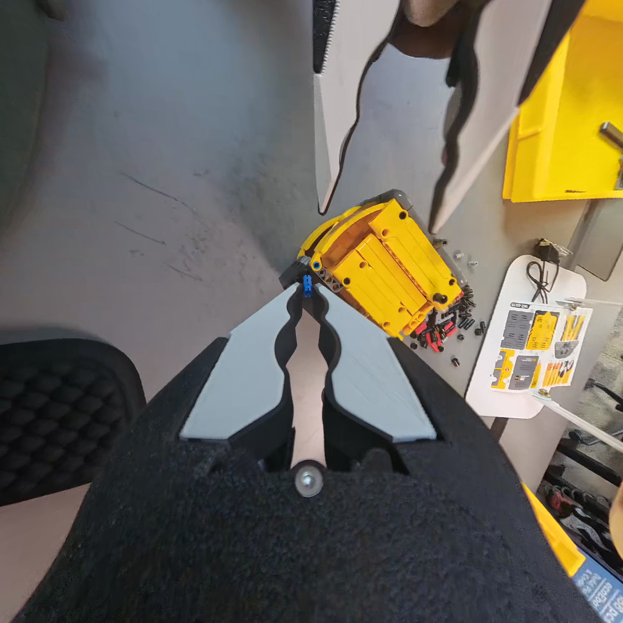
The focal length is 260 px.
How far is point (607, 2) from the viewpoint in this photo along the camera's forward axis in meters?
0.275

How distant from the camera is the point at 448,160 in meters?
0.140

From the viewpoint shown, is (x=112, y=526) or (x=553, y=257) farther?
(x=553, y=257)

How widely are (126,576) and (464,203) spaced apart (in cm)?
36.9

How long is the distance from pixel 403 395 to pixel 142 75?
277 millimetres

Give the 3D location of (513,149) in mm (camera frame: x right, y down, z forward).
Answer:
(224, -179, 290)

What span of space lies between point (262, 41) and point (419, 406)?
291mm

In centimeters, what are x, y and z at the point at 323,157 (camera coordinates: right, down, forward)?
(0.6, -8.2, 13.9)

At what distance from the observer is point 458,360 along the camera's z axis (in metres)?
0.337

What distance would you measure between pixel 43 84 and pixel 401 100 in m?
0.286

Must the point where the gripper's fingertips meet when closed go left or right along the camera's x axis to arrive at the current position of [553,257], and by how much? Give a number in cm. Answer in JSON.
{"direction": "right", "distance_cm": 32.3}

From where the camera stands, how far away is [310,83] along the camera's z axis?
22.8cm

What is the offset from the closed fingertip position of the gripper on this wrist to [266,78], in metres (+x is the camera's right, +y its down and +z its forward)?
(-0.037, -0.180, 0.065)

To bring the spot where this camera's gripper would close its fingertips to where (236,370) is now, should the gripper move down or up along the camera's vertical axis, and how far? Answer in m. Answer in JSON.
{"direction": "down", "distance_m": 0.033}

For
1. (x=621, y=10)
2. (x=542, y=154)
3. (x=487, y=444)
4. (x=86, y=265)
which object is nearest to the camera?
(x=487, y=444)

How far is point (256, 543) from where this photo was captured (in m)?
0.043

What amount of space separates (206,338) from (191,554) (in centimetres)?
21.8

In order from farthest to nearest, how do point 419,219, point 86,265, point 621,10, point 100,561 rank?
point 621,10
point 86,265
point 419,219
point 100,561

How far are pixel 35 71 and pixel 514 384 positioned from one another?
573mm

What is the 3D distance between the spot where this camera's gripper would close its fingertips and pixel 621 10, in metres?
0.481

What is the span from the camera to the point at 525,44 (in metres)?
0.106

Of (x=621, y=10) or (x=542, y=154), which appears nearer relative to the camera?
(x=542, y=154)

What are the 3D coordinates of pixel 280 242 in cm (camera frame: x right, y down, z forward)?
(-2.9, -6.6, 24.8)

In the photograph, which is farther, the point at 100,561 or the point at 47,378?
the point at 47,378

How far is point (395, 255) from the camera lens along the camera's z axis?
0.607ft

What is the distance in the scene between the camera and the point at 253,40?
0.689 ft

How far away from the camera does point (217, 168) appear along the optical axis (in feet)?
0.723
